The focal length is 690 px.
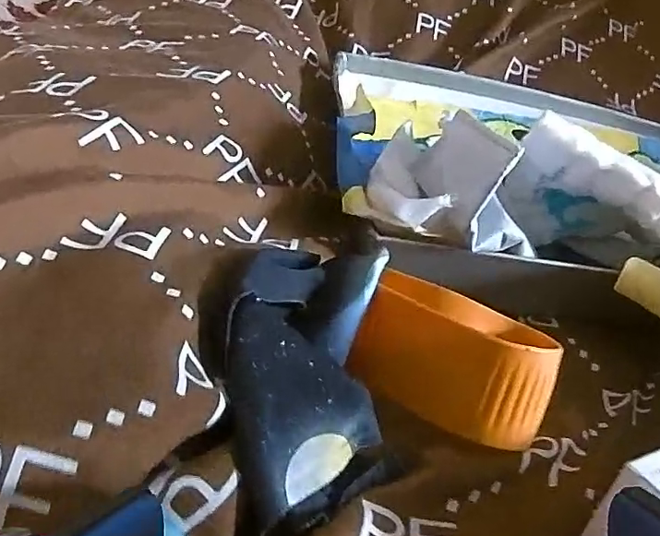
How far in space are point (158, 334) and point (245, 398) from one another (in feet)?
0.106

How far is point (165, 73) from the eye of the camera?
0.348m

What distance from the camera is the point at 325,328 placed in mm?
240

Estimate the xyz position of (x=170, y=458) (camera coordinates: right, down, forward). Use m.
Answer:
(-0.046, 0.053, 0.186)

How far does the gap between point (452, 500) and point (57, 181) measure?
6.76 inches

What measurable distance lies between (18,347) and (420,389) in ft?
0.461

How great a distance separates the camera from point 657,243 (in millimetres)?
330

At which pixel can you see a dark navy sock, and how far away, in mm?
(300,402), 213 mm

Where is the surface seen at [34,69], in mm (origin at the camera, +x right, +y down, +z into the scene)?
(-150, -102, 318)

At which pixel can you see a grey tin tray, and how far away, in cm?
(471, 268), 31.6 cm

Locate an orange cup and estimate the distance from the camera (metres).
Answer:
(462,365), 0.238 metres

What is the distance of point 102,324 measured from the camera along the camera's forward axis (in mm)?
193

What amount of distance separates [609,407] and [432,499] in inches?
4.97

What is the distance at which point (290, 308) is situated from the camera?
0.240 metres

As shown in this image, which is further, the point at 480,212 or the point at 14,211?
the point at 480,212

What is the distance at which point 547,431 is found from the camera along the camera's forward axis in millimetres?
261

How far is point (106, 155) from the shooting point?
0.252 metres

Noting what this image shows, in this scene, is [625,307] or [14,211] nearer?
[14,211]

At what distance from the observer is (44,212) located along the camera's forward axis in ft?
0.704
